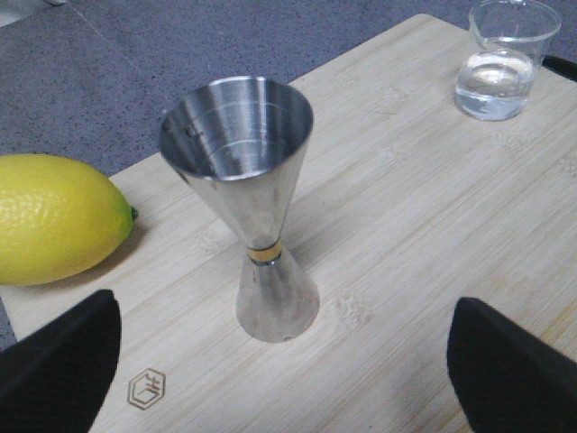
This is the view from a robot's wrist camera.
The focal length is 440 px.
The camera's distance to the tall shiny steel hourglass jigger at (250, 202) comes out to 13.3 centimeters.
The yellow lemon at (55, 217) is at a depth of 20.2 centimeters.
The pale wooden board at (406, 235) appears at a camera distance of 23.9 centimeters.
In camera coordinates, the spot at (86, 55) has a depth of 43.1 centimeters.
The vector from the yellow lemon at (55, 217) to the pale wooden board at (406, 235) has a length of 17.3 centimeters.
